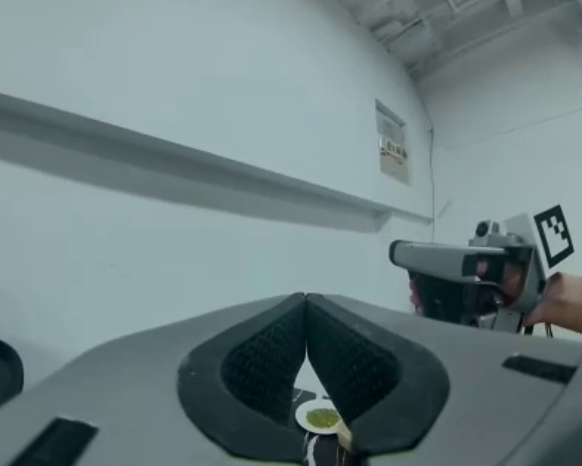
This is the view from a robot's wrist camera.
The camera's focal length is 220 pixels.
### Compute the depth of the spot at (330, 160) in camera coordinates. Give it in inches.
Looks like 38.0in.

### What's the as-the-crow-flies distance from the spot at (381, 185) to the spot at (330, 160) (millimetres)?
My estimate is 424mm.

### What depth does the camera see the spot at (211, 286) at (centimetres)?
It's 79.9cm away.

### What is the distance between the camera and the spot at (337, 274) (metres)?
The spot at (337, 274) sits about 1.155m away.

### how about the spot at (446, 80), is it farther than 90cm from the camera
yes

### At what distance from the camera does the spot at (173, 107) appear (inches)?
That's 22.9in.

